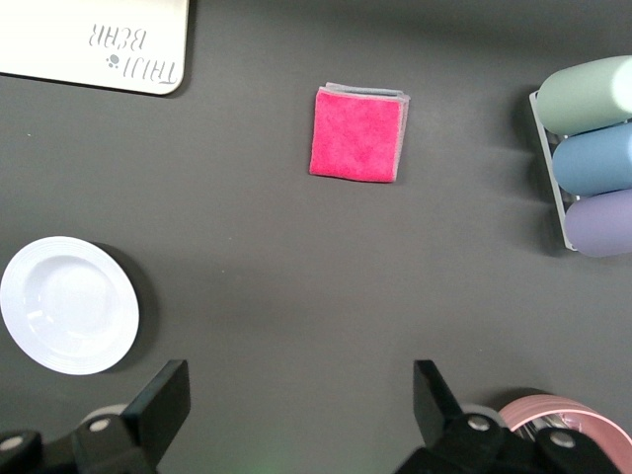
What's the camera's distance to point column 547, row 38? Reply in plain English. It's about 49.3 centimeters away.
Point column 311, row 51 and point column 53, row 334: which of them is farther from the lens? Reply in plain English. Point column 53, row 334 is further.
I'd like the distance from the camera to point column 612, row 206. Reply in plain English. I'd say 41.7 centimeters.
